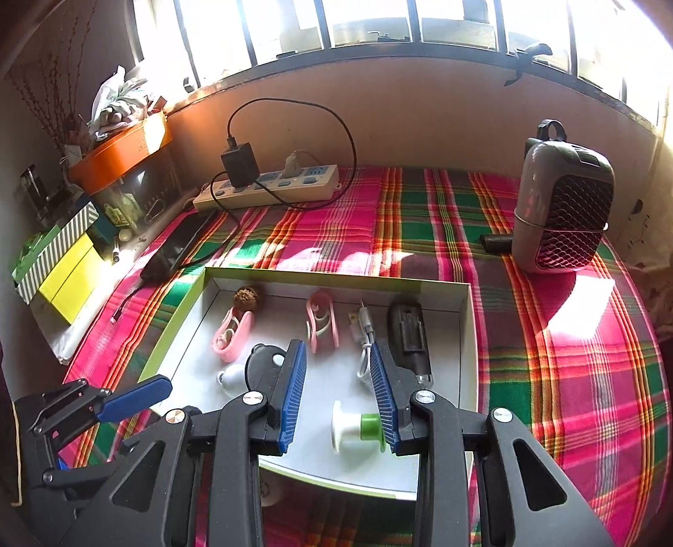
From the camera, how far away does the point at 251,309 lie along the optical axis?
0.216 meters

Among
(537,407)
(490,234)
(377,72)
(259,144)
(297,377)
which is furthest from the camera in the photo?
(259,144)

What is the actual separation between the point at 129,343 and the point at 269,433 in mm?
282

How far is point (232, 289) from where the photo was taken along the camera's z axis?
0.252 meters

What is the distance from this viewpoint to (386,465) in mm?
129

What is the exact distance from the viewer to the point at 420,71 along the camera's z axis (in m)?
0.290

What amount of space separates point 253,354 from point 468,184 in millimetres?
374

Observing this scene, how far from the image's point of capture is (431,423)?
0.064 metres

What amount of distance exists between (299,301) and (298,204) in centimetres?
18.3

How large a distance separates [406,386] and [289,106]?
45.8 centimetres

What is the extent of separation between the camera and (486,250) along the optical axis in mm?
245

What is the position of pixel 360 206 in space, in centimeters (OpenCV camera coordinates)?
(3.2, -8.9, 33.8)

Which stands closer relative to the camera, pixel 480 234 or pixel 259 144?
pixel 480 234

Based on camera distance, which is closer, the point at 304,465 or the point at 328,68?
the point at 304,465

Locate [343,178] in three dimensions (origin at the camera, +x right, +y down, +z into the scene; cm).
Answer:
(1.2, -15.3, 40.4)

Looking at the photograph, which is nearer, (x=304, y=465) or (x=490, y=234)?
(x=304, y=465)

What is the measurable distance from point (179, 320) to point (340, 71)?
0.407m

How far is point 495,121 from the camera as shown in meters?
0.306

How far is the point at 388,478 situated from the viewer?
12.2 centimetres

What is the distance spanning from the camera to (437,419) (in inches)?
2.54

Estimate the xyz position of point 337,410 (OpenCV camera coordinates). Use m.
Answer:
(0.001, 0.080, 0.138)

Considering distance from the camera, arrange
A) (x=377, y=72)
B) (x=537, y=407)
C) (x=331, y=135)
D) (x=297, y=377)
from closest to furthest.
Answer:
(x=297, y=377) → (x=537, y=407) → (x=377, y=72) → (x=331, y=135)

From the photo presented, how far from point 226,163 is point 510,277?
417mm
